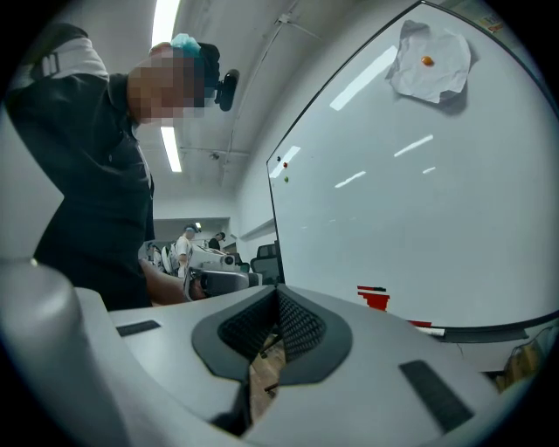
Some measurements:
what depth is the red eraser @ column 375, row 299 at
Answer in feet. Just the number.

1.0

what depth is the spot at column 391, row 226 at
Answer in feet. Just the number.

0.9

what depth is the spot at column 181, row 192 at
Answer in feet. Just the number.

9.6

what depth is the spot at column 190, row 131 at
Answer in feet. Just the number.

5.4

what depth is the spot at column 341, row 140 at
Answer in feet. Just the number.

1.3

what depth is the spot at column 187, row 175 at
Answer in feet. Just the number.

8.8

